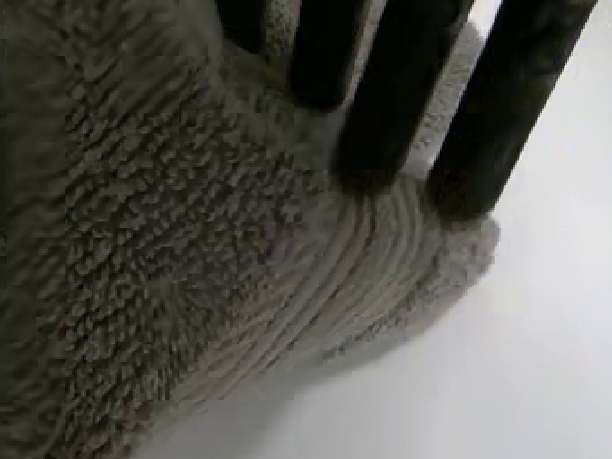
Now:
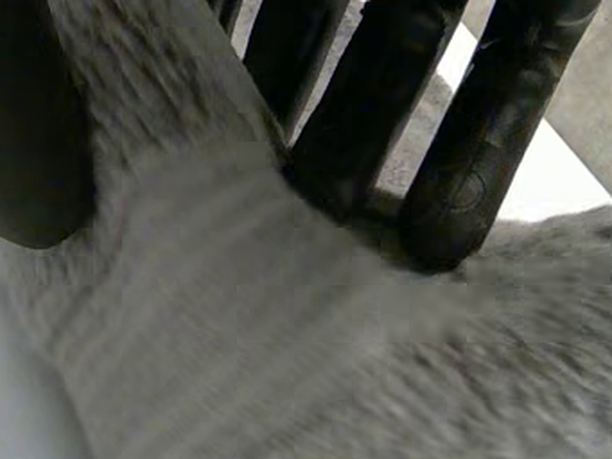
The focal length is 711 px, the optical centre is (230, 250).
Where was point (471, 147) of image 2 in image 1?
moved
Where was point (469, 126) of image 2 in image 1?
moved
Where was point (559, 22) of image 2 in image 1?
on the gripper
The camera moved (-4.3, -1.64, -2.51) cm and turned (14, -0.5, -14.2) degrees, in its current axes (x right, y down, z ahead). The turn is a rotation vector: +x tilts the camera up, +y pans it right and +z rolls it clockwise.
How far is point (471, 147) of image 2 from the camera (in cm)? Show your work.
Same point in image 1: it moved, so can't triangulate
Estimated depth ≈ 11.7 cm
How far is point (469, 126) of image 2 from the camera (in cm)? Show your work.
Same point in image 1: it moved, so can't triangulate
Estimated depth ≈ 11.8 cm
